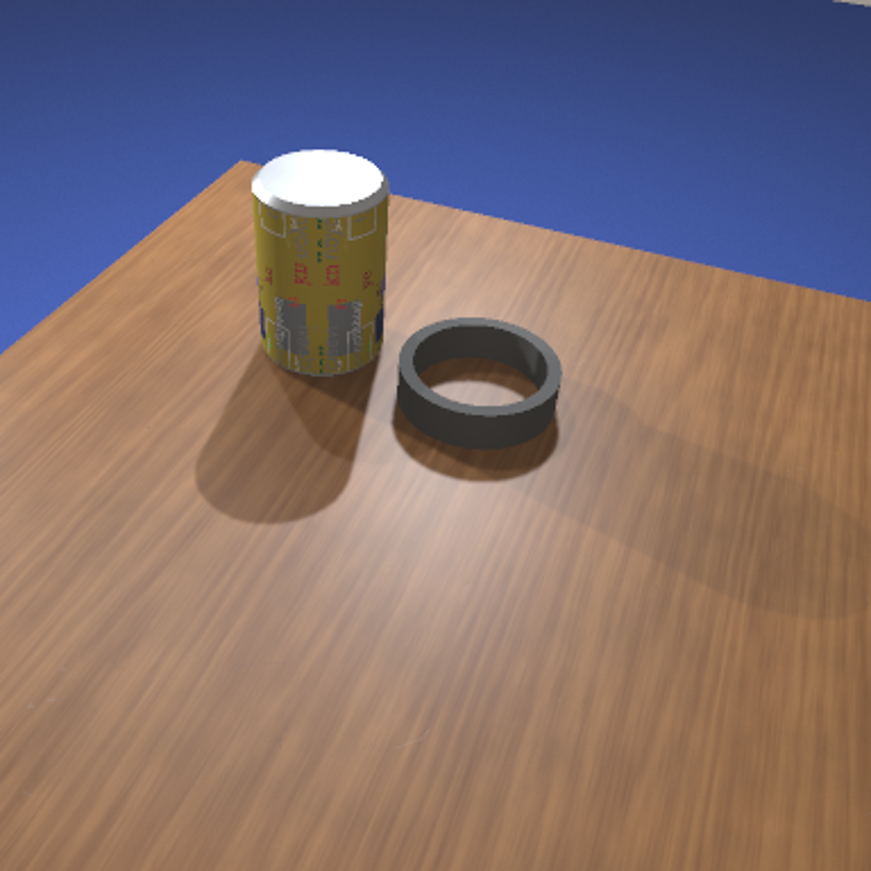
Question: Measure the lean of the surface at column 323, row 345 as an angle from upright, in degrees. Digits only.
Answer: 0

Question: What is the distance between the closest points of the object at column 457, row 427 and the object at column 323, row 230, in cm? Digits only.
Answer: 2

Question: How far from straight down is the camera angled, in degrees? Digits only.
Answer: 49

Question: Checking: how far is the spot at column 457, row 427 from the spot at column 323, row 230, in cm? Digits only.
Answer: 12

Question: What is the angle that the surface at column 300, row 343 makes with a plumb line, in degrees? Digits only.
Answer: 0

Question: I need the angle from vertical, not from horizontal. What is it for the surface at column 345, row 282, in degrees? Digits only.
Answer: 0

